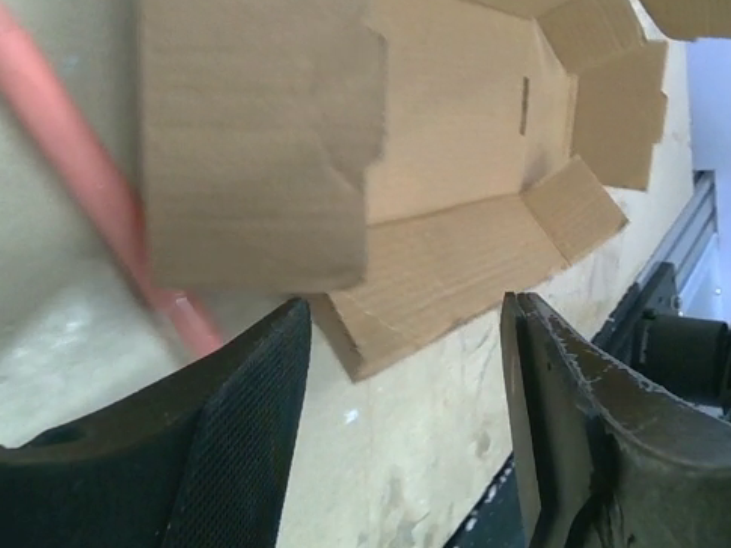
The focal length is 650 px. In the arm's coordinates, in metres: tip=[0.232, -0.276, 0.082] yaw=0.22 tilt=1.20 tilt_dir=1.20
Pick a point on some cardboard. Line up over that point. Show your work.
Cardboard: at (406, 101)
Spot straight below the gripper: (214, 282)
Offset right in the picture: about 0.076 m
Offset up in the picture: about 0.064 m
Picture right, in the arm's axes = (cos(yaw), sin(yaw)) = (cos(0.22), sin(0.22)) = (0.976, 0.218)
Picture up, in the arm's axes = (-sin(yaw), cos(yaw)) = (-0.218, 0.976)
Move = offset right * picture right + offset up * picture up = 0.076 * (0.976, 0.218) + 0.064 * (-0.218, 0.976) = (0.060, 0.079) m
Target = tip + move = (0.232, -0.276) + (0.060, 0.079) = (0.292, -0.197) m
Distance to move = sqrt(0.060^2 + 0.079^2) = 0.099 m
Lined up before moving (within 0.02 m)? 0.099 >= 0.02, so no
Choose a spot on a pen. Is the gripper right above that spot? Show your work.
Pen: at (2, 44)
Spot straight below the gripper: (214, 282)
Offset right in the picture: about -0.062 m
Offset up in the picture: about 0.055 m
Picture right, in the arm's axes = (cos(yaw), sin(yaw)) = (cos(0.22), sin(0.22)) = (0.976, 0.218)
Picture up, in the arm's axes = (-sin(yaw), cos(yaw)) = (-0.218, 0.976)
Move = offset right * picture right + offset up * picture up = -0.062 * (0.976, 0.218) + 0.055 * (-0.218, 0.976) = (-0.073, 0.040) m
Target = tip + move = (0.232, -0.276) + (-0.073, 0.040) = (0.159, -0.236) m
Distance to move = sqrt((-0.073)^2 + 0.040^2) = 0.083 m
Lined up (within 0.02 m)? 0.083 >= 0.02, so no
